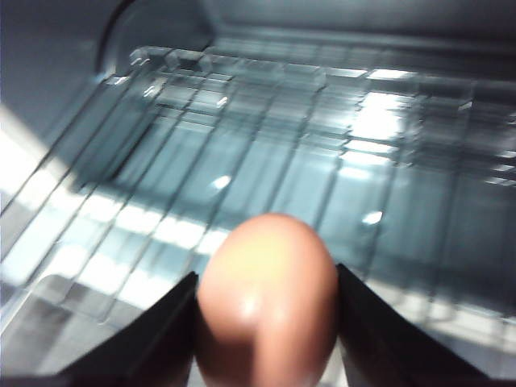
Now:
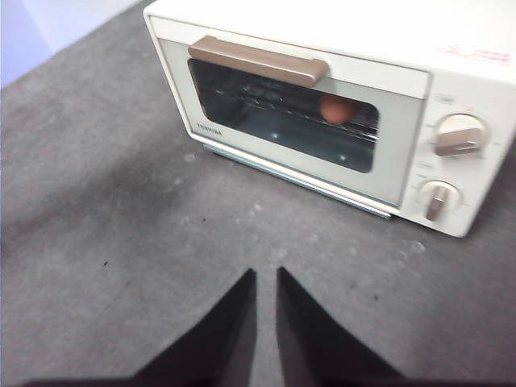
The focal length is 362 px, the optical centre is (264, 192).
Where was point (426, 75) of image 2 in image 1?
out of view
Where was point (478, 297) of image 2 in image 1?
out of view
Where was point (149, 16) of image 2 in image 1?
out of view
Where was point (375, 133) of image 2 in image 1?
out of view
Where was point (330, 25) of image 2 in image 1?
out of view
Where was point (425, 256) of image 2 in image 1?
out of view
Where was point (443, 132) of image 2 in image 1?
out of view
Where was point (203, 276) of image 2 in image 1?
out of view
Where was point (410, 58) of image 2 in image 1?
out of view
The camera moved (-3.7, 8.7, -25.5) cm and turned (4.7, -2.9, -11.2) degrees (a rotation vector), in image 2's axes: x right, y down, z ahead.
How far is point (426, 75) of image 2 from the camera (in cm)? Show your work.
Match in image 1: out of view, so can't triangulate
Estimated depth: about 26.3 cm
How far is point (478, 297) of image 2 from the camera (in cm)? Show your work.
Match in image 1: out of view, so can't triangulate
Estimated depth: about 34.6 cm
